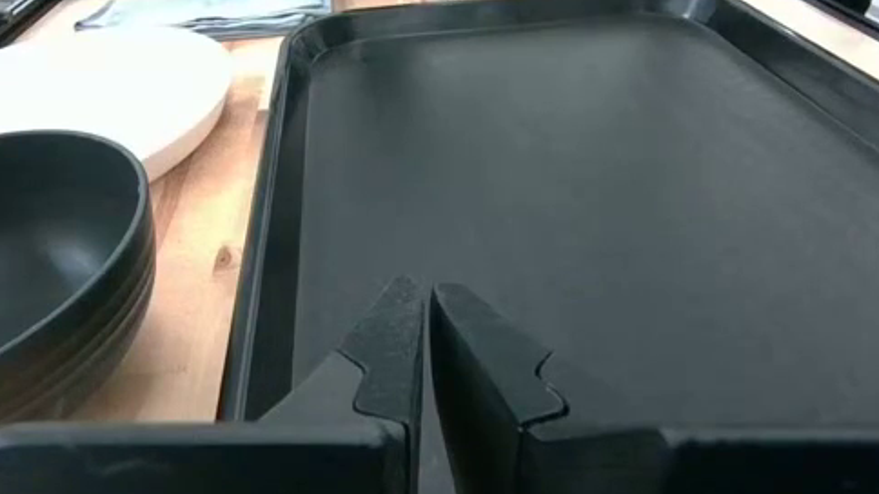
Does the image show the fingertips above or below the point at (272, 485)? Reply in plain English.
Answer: The fingertips appear above the point at (272, 485) in the image.
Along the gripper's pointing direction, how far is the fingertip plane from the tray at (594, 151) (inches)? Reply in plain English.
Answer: The forward offset of the tray at (594, 151) from the gripper's fingertips along the gripper's pointing direction is 9.6 inches.
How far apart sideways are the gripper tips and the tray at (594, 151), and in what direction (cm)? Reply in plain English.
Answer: Lining my fingers up with the tray at (594, 151) takes a sideways move of 12.2 centimetres to the right.
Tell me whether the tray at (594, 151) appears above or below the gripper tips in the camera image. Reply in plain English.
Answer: The tray at (594, 151) appears above the gripper tips in the camera image.
